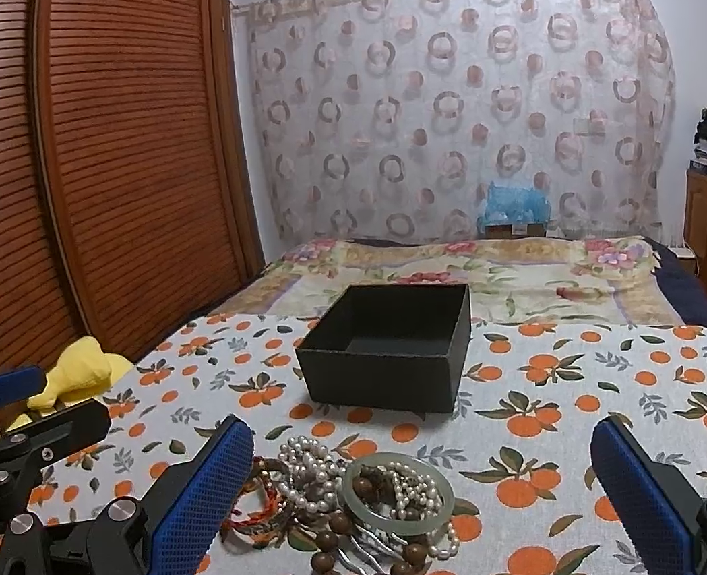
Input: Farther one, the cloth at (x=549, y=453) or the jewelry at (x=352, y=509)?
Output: The cloth is further.
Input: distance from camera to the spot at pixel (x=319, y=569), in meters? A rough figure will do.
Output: The camera is 0.20 meters from the spot at pixel (x=319, y=569).
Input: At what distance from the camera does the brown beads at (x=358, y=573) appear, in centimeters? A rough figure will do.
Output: Its depth is about 20 centimeters.
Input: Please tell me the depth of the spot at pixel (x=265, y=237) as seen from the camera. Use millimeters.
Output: Somewhere near 2549 millimeters.
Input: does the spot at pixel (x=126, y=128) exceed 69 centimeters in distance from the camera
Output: Yes.
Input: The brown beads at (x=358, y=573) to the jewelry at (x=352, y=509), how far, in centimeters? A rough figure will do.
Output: 4 centimeters
